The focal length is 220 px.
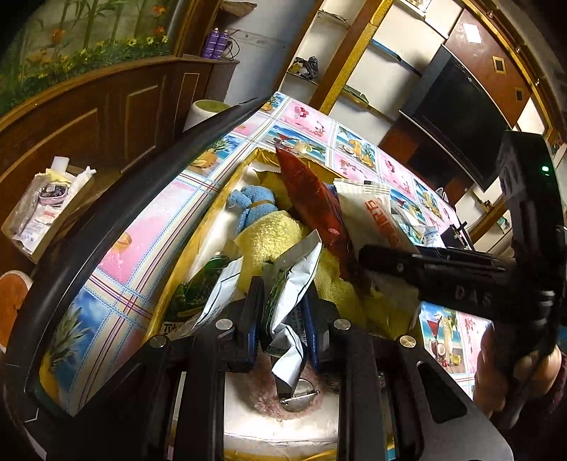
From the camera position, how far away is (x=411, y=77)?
1076mm

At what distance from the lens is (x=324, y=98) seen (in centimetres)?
128.5

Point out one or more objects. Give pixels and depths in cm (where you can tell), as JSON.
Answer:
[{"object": "red pack", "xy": [312, 199], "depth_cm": 17.3}, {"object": "wooden cabinet", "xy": [106, 110]}, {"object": "white packet", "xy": [376, 216], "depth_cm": 13.9}, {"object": "green-and-white packet", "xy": [294, 287], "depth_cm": 9.4}, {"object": "yellow towel", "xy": [273, 234], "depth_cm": 13.3}]

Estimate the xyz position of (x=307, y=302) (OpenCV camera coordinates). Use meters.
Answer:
(0.011, 0.030, 0.091)

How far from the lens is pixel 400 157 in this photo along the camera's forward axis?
1.522 meters

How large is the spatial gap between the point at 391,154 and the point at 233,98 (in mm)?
1336

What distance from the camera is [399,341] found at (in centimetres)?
6.3

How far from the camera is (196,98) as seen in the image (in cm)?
111.2

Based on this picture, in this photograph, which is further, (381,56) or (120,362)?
(381,56)

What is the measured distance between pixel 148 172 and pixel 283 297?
0.201 metres

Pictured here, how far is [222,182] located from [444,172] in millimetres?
2014

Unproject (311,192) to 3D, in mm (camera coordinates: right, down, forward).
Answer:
(25, -33, 176)

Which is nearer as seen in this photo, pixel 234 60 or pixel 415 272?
pixel 415 272

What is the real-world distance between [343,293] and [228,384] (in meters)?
0.094

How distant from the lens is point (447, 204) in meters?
0.644

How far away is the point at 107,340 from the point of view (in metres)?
0.095

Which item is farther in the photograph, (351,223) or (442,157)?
(442,157)

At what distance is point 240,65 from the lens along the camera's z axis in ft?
4.155
